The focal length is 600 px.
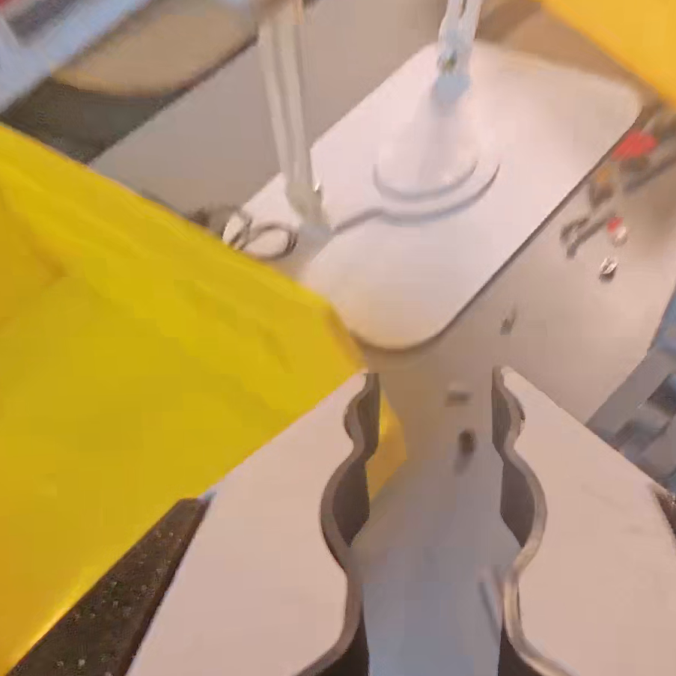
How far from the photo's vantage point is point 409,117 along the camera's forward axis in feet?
1.338

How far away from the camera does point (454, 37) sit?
390 millimetres

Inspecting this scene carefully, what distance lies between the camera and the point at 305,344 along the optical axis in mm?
220

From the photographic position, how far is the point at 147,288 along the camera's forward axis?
0.319m

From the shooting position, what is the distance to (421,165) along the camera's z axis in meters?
0.367

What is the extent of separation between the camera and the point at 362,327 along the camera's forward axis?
12.50 inches

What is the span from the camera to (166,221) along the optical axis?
0.244 meters

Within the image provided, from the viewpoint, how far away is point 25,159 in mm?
318
